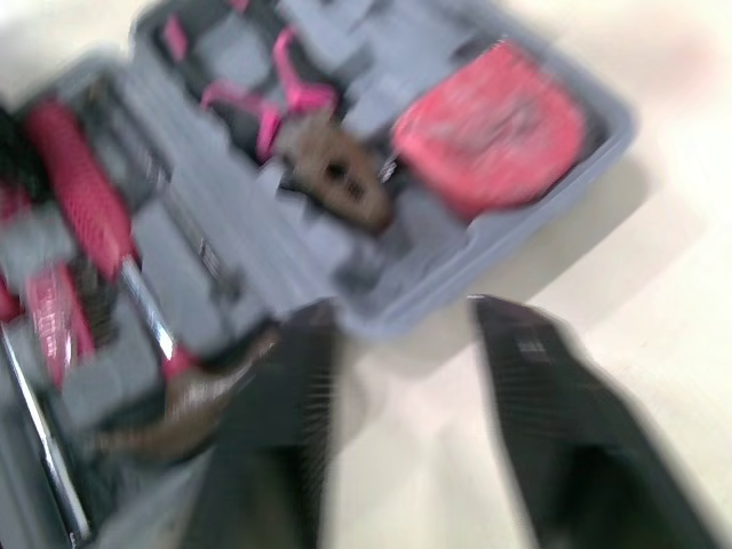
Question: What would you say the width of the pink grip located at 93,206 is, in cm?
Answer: Roughly 2.3cm

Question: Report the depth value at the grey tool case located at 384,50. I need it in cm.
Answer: Roughly 18.3cm

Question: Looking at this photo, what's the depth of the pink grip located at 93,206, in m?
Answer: Roughly 0.191m

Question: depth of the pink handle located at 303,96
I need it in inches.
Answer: Roughly 7.0in

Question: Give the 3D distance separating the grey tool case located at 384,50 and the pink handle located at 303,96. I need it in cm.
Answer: Roughly 4.0cm

